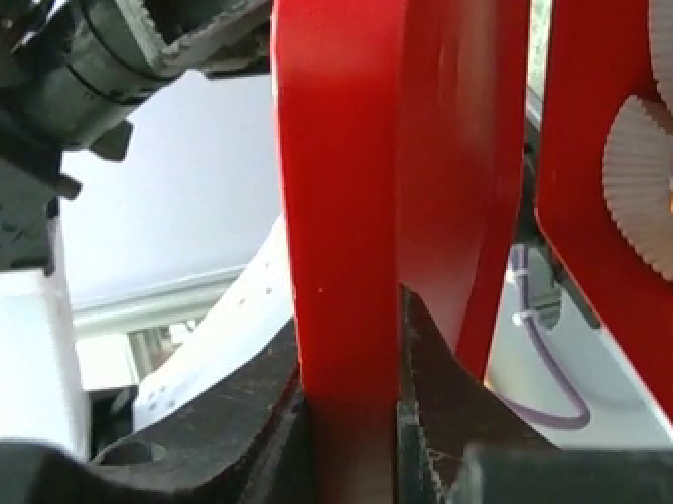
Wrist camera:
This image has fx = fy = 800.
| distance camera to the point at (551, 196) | 35.0cm |
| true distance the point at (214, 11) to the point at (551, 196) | 16.7cm |
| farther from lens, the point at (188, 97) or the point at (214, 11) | the point at (188, 97) |
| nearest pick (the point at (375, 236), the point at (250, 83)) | the point at (375, 236) |
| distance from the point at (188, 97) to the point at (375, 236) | 68.2cm |
